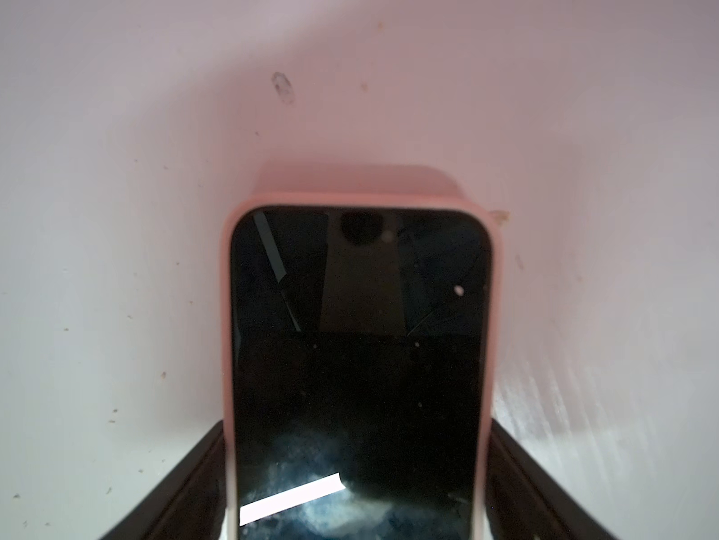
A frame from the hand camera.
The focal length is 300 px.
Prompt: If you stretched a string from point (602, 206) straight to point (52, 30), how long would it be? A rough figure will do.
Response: 166 mm

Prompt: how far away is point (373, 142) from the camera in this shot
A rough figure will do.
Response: Maybe 87 mm.

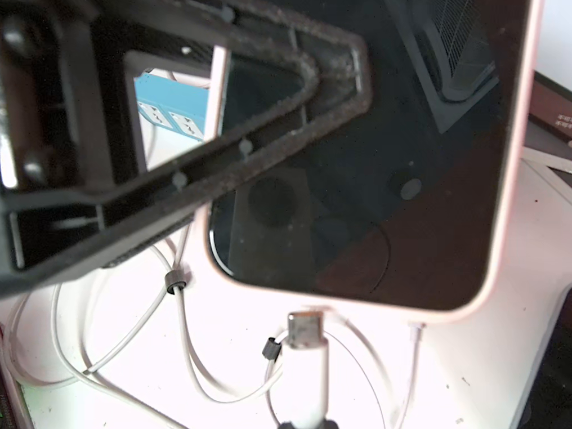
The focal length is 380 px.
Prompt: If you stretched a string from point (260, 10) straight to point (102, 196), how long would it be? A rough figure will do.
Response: 47 mm

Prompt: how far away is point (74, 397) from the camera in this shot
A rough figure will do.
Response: Maybe 332 mm.

